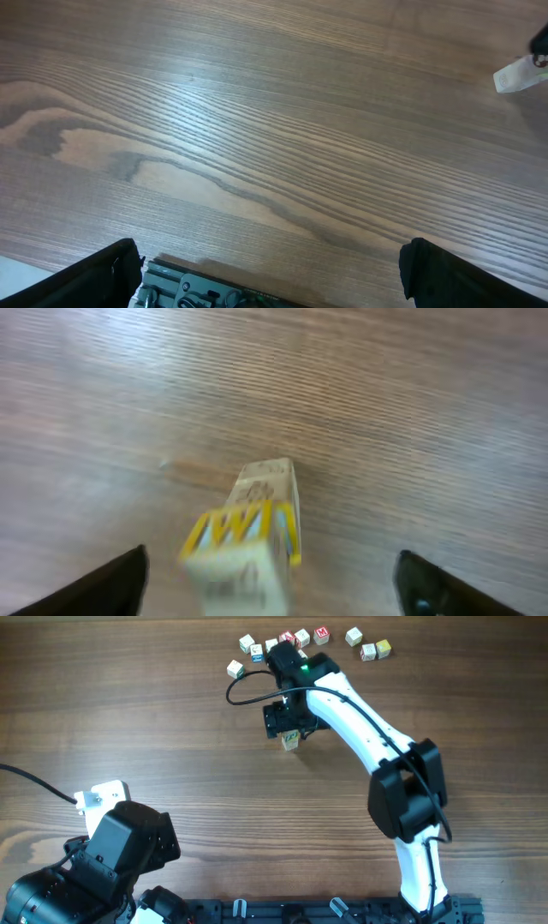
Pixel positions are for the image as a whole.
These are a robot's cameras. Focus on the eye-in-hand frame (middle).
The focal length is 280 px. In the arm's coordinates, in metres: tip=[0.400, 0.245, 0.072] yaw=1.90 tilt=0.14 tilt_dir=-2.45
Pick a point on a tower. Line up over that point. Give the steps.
Tower: at (249, 529)
Where the gripper would land: (271, 563)
Gap right in the image ~ -0.008 m
Gap up in the image ~ 0.011 m
Image right, in the arm's axes = (cos(yaw), sin(yaw)) = (cos(1.90), sin(1.90)) = (-0.323, 0.946)
Image up, in the arm's axes = (-sin(yaw), cos(yaw)) = (-0.946, -0.323)
Move = gap right * image right + gap up * image up = -0.008 * (-0.323, 0.946) + 0.011 * (-0.946, -0.323) = (-0.008, -0.011) m
Goal = tip + move = (0.400, 0.245) + (-0.008, -0.011) = (0.392, 0.234) m
Length of the move = sqrt((-0.008)**2 + (-0.011)**2) = 0.014 m
Lined up already (within 0.02 m)? 0.014 < 0.02, so yes
